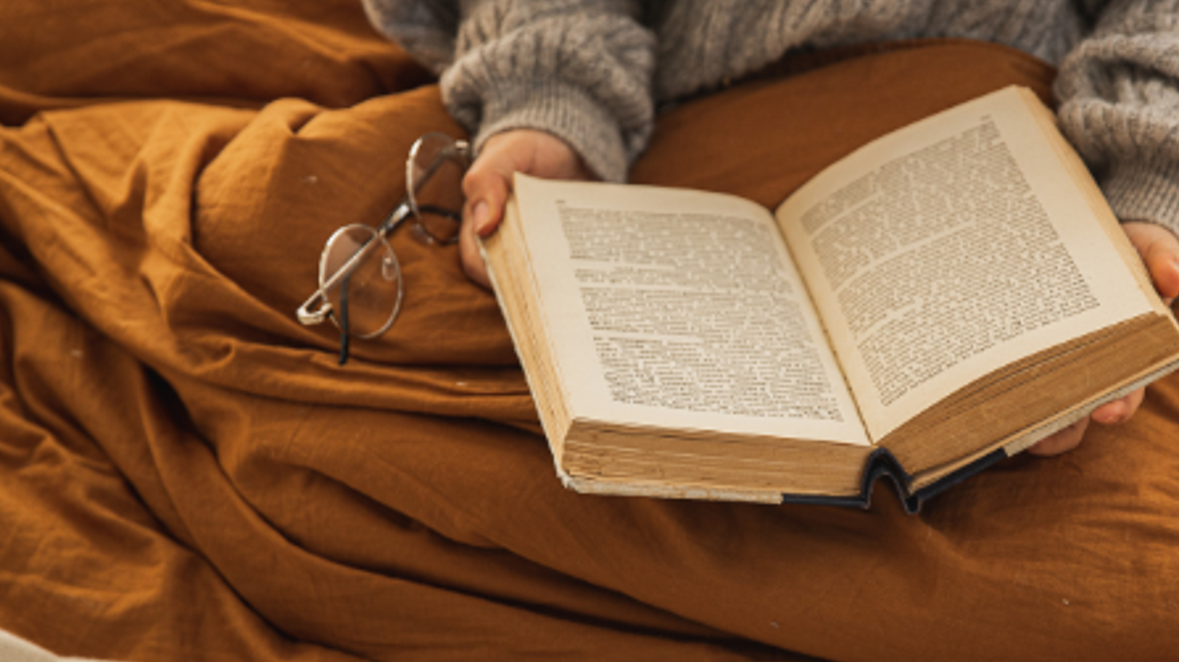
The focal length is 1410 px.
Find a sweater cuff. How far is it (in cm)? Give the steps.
Pixel: (555, 120)
Edge pixels: (460, 109), (626, 146)
Apparent size = √((626 − 460)² + (146 − 109)²) = 170 px
Physical size ≈ 8.4 cm
Distance from the camera = focal length × physical size ÷ apparent size = 1410 × 8.4 ÷ 170 = 69.7 cm
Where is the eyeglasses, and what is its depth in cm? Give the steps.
Pixel: (373, 254)
Edge pixels: (312, 325), (462, 143)
Apparent size = √((462 − 312)² + (325 − 143)²) = 236 px
Physical size ≈ 10.9 cm
Distance from the camera = focal length × physical size ÷ apparent size = 1410 × 10.9 ÷ 236 = 65.1 cm
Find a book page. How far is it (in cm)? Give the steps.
Pixel: (953, 254)
Edge pixels: (818, 307), (1101, 199)
Apparent size = √((1101 − 818)² + (307 − 199)²) = 303 px
Physical size ≈ 12.5 cm
Distance from the camera = focal length × physical size ÷ apparent size = 1410 × 12.5 ÷ 303 = 58.2 cm
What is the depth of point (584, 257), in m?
0.585
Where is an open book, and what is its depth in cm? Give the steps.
Pixel: (829, 315)
Edge pixels: (523, 352), (1151, 283)
Apparent size = √((1151 − 523)² + (352 − 283)²) = 632 px
Physical size ≈ 25.2 cm
Distance from the camera = focal length × physical size ÷ apparent size = 1410 × 25.2 ÷ 632 = 56.2 cm
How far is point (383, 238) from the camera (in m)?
0.657
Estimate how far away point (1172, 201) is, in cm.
63.4
